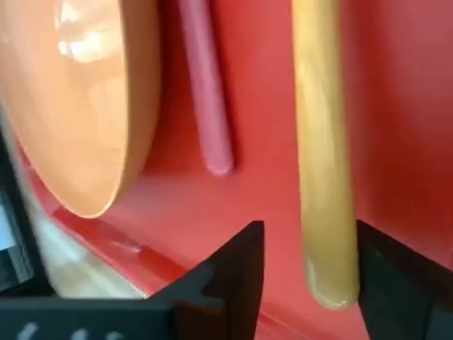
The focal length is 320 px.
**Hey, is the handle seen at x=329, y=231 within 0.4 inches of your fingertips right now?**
No.

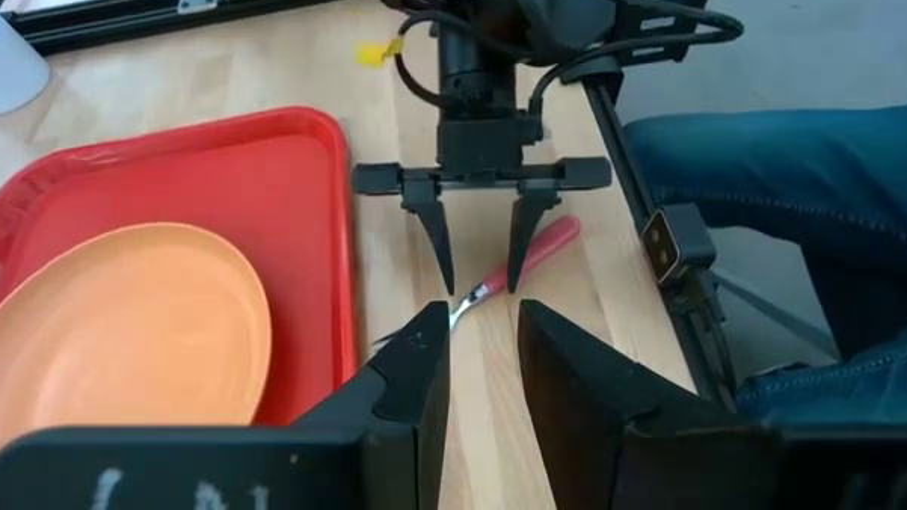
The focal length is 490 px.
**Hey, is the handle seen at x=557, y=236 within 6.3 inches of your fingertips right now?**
No.

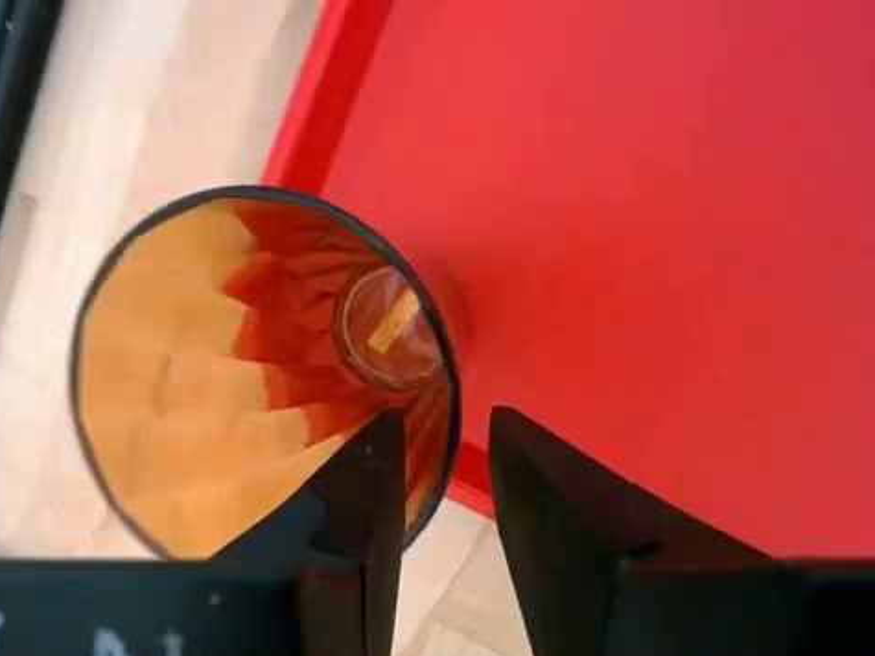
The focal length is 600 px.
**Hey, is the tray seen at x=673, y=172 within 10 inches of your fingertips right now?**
Yes.

